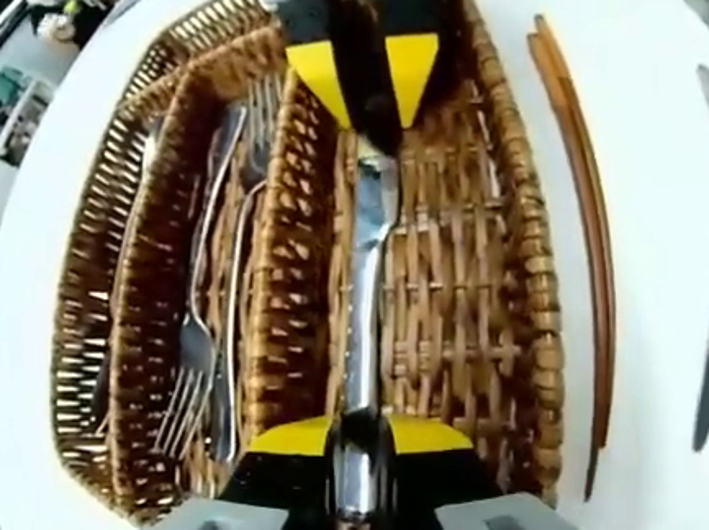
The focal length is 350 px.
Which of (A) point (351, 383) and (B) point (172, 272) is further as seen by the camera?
(B) point (172, 272)

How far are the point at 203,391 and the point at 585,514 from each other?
17.6cm

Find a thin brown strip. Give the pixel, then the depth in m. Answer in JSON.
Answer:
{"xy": [588, 228], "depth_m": 0.117}

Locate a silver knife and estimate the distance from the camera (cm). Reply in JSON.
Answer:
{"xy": [365, 277], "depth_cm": 13.5}

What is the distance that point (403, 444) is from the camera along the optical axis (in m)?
0.08

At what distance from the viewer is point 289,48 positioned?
12.2 cm

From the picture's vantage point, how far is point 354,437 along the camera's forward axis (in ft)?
0.39

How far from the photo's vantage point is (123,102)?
0.19 metres

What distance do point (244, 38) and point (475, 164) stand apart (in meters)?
0.14

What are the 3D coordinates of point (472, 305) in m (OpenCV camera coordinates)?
(0.043, 0.014, 0.121)

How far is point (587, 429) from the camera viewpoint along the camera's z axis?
0.318 ft

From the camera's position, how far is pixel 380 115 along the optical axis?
0.502 feet

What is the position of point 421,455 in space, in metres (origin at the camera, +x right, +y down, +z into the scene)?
(0.018, 0.048, 0.078)

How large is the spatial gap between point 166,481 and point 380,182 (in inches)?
7.06

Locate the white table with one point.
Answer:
(667, 64)

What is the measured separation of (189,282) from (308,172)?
0.09 metres

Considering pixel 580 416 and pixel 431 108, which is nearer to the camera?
pixel 580 416

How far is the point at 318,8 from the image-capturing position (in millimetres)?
109

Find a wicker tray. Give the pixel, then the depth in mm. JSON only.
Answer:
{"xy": [501, 277], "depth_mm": 119}

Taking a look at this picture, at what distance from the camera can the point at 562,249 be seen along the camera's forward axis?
11.9cm

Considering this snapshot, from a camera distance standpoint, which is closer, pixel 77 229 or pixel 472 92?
pixel 472 92
